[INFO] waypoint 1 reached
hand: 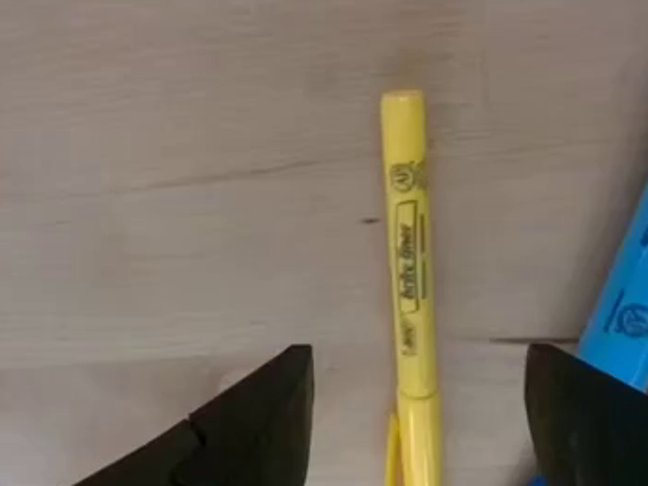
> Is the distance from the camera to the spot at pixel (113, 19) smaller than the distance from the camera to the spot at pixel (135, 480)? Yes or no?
no
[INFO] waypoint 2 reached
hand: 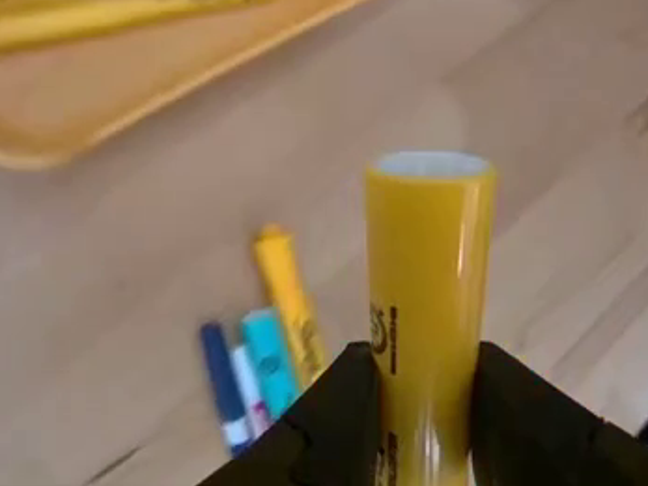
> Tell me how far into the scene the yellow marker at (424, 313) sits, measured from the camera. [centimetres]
8.4
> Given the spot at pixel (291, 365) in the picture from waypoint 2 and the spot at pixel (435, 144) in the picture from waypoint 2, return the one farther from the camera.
spot at pixel (435, 144) in the picture from waypoint 2
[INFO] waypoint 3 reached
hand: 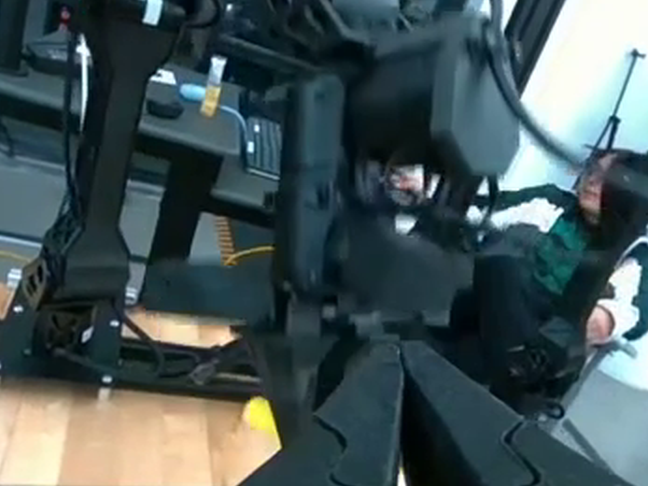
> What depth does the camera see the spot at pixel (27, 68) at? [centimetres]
105.9
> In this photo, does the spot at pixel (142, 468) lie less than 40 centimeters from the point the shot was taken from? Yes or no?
no
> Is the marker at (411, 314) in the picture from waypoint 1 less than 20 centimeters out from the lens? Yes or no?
yes
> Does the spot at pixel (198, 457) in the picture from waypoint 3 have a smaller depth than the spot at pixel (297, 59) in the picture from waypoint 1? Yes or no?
no
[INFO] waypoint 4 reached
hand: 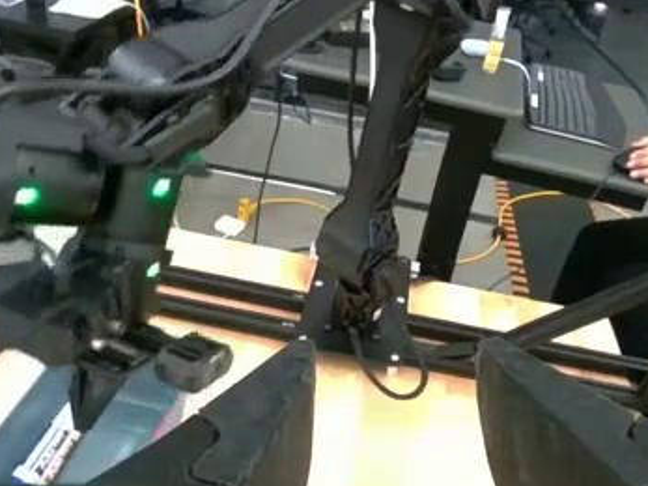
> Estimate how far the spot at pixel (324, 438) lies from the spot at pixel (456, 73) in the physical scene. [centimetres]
76.3
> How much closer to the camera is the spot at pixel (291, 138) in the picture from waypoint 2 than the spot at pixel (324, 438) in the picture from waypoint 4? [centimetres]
29.8
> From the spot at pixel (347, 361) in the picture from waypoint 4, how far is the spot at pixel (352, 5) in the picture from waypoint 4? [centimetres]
38.9
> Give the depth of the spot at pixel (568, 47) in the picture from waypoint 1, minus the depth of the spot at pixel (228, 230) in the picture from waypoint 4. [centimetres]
-200.9
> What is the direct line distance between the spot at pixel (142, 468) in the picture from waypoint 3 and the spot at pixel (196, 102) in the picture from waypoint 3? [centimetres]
87.0
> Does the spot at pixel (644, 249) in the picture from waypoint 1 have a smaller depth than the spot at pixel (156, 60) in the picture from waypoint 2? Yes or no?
yes
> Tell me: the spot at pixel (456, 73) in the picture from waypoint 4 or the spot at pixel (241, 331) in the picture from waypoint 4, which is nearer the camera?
spot at pixel (241, 331) in the picture from waypoint 4
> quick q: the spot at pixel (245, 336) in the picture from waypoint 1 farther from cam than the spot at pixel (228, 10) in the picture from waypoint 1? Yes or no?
yes
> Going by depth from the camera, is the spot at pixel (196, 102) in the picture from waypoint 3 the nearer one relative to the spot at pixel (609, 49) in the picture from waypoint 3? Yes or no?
yes
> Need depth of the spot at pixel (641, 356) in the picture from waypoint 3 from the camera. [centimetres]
278.2
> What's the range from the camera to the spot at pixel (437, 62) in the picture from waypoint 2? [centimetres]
33.7
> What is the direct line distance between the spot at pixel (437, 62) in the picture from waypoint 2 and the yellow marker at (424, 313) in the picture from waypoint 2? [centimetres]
28.0
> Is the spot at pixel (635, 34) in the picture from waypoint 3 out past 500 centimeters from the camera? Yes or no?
no
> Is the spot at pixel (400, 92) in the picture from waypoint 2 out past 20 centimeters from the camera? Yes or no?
yes
